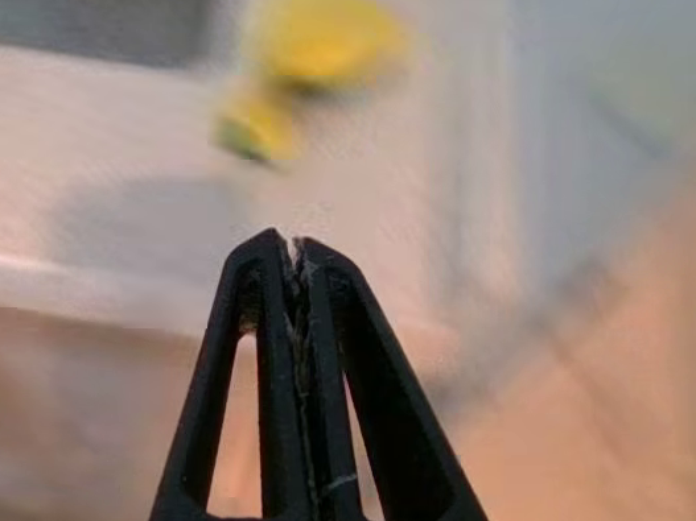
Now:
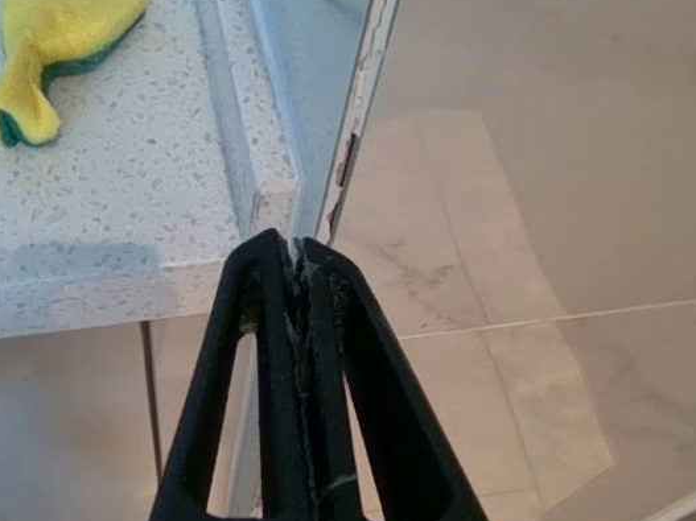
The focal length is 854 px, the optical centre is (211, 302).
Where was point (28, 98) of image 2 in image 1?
[254, 110]
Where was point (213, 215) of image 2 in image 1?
[405, 274]
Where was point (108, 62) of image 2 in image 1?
[341, 92]
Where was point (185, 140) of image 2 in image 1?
[396, 192]
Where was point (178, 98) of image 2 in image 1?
[400, 147]
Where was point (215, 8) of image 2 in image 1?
[468, 72]
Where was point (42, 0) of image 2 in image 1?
[295, 17]
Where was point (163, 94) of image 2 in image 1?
[386, 139]
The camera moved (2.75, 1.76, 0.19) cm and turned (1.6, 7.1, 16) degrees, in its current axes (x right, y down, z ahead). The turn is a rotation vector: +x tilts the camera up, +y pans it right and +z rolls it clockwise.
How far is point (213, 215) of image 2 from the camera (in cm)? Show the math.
Same point in image 1: (405, 274)
Lens distortion: small
Corrected for the turn = (405, 274) rotated by (-1.6, -7.1, -16) degrees = (286, 261)
Parallax in x = 286 - 213 = 73 px
Pixels from centre = 286 - 211 = 75 px
Depth = (focal length × move right - pixels from centre × move ahead) / parallax = (854 × 2.75 - 75 × 0.19) / 73 = (2348.5 - 14.25) / 73 = 2334.25 / 73 = 32.0 cm
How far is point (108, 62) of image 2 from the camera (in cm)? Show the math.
Same point in image 1: (341, 92)
Lens distortion: small
Corrected for the turn = (341, 92) rotated by (-1.6, -7.1, -16) degrees = (176, 106)
Parallax in x = 176 - 108 = 68 px
Pixels from centre = 176 - 211 = -35 px
Depth = (focal length × move right - pixels from centre × move ahead) / parallax = (854 × 2.75 - (-35) × 0.19) / 68 = (2348.5 - (-6.65)) / 68 = 2355.15 / 68 = 34.6 cm
